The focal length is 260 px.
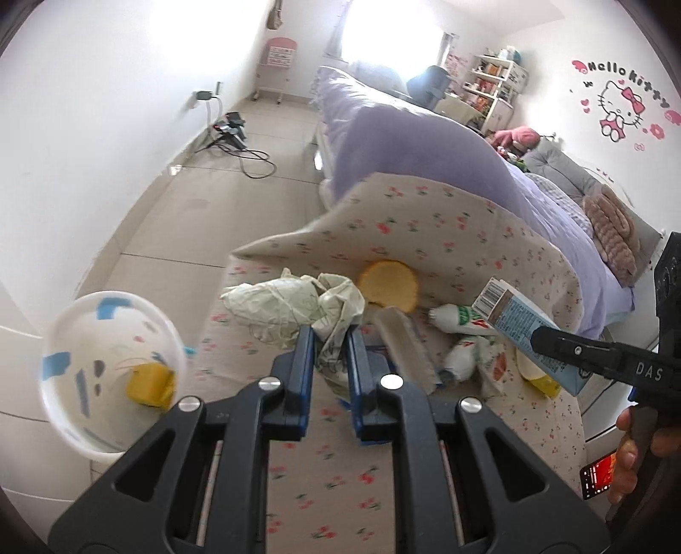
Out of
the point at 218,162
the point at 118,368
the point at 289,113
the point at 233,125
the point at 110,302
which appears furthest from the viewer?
the point at 289,113

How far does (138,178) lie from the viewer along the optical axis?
0.63 metres

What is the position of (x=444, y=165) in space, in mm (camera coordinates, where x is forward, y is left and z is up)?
(251, -126, 112)

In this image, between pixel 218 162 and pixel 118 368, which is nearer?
pixel 118 368

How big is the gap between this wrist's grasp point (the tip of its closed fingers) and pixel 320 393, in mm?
114

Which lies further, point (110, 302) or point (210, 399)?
point (110, 302)

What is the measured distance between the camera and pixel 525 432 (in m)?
0.22

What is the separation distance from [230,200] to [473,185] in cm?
86.0

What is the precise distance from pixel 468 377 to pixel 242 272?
274mm

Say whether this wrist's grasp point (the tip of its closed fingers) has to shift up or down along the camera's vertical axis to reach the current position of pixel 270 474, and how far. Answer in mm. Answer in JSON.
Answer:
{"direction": "down", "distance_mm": 124}

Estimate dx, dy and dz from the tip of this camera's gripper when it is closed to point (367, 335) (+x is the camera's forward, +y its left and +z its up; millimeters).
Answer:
(143, -41, -37)

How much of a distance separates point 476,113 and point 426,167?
310.7 centimetres

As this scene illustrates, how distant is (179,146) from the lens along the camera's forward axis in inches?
35.61

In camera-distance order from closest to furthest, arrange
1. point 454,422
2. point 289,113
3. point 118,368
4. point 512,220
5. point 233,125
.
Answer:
1. point 454,422
2. point 512,220
3. point 118,368
4. point 233,125
5. point 289,113

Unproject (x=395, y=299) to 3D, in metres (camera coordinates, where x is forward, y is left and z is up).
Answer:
(0.293, -0.076, -0.036)

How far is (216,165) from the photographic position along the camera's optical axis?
1.07 meters

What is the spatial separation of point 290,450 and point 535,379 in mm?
328

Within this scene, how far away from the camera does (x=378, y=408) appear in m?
0.07

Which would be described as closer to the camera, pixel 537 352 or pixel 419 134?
pixel 537 352

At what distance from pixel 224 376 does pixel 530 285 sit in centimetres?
38.4

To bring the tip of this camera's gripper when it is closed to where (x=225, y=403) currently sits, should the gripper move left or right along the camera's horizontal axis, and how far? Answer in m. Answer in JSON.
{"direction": "left", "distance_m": 0.032}

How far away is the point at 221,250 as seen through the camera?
2.380ft

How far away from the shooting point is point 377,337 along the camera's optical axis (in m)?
0.27

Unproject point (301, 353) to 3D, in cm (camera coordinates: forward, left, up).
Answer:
(9.2, 1.0, -3.1)

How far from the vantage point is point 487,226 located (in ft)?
0.83

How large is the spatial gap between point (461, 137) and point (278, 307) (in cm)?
28.6

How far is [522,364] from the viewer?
11.34 inches
